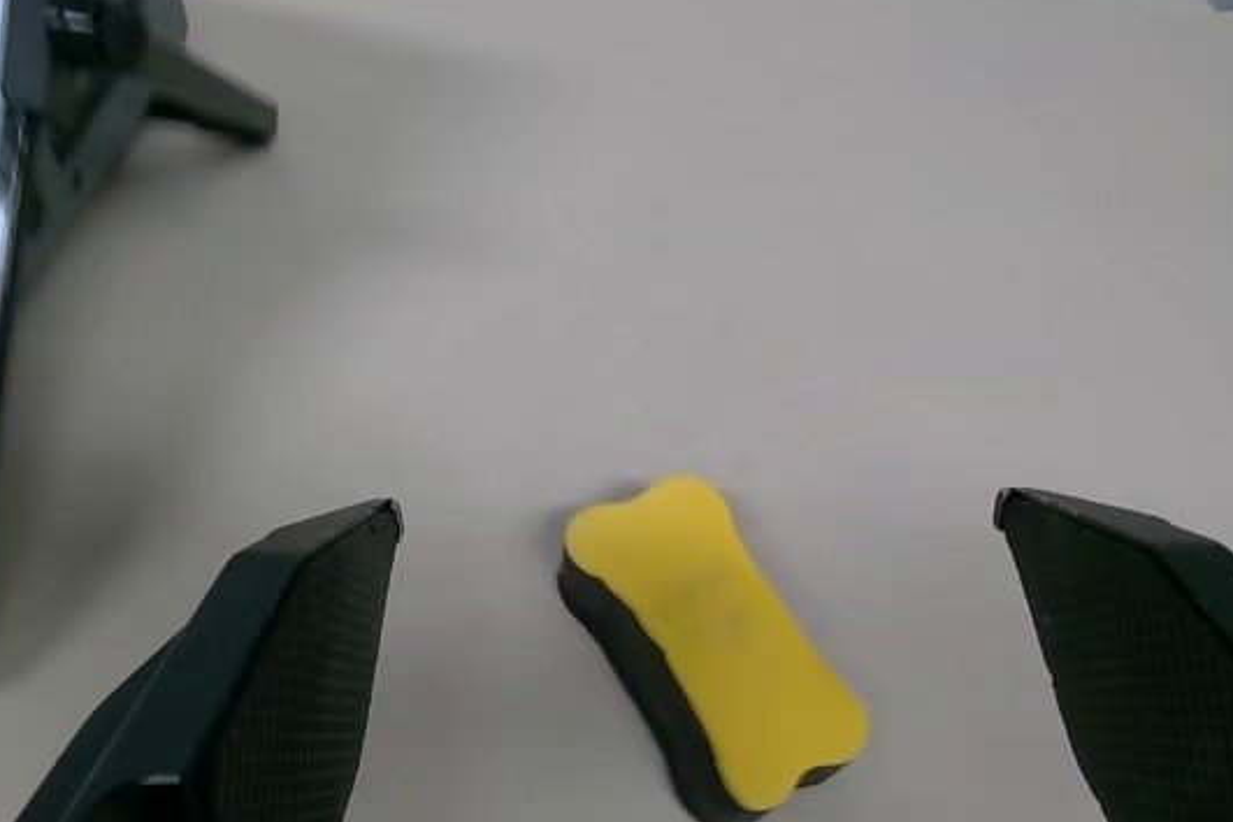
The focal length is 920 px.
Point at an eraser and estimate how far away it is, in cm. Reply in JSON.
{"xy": [716, 653], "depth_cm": 18.3}
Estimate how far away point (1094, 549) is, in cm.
8.3
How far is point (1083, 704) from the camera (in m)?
0.085
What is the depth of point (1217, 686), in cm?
6.7
